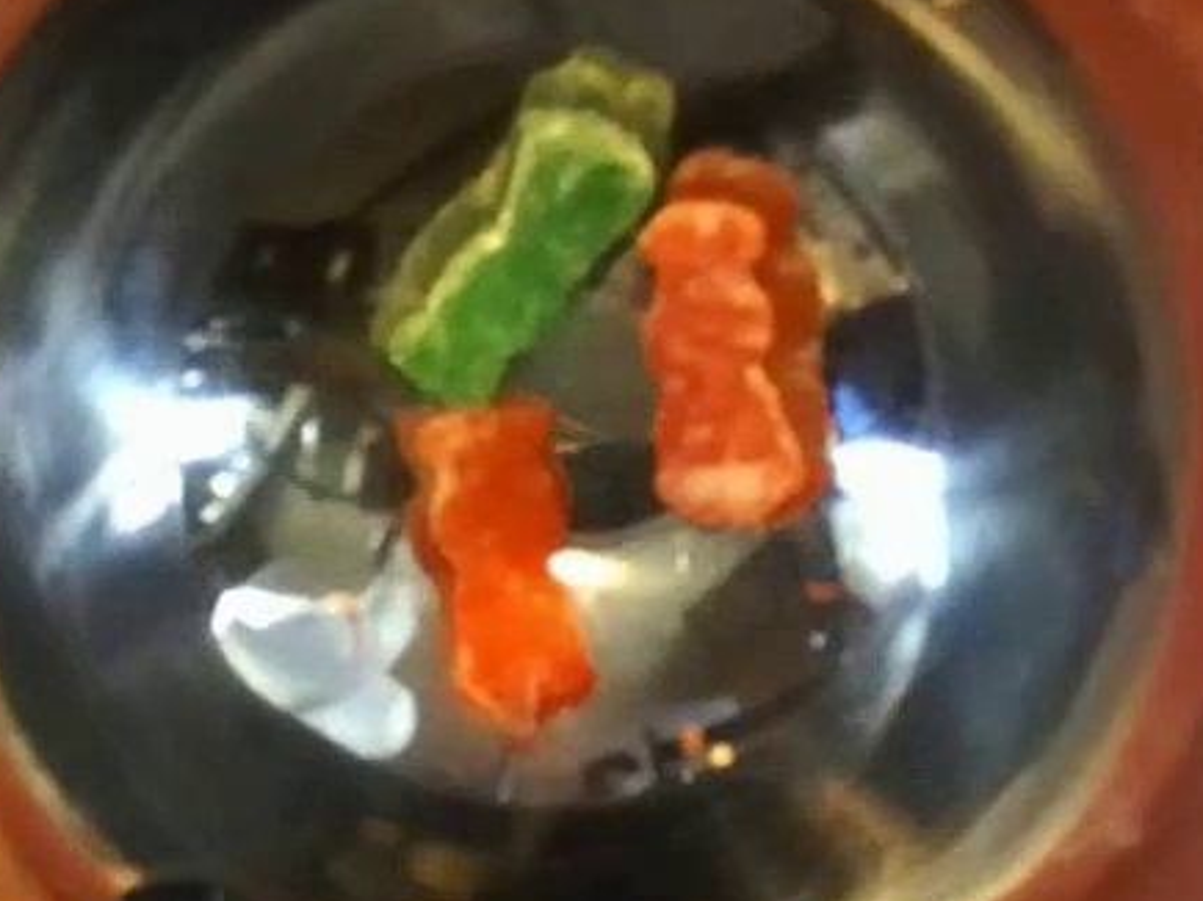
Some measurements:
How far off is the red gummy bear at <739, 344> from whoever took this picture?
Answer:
Roughly 18.6 centimeters.
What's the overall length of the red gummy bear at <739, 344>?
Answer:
Roughly 3.4 centimeters at its longest.
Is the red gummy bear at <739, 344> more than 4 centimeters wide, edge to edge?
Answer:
no
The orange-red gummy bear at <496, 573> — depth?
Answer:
Looks like 19.4 centimeters.
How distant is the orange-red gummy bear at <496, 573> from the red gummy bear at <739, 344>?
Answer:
About 3.1 centimeters apart.
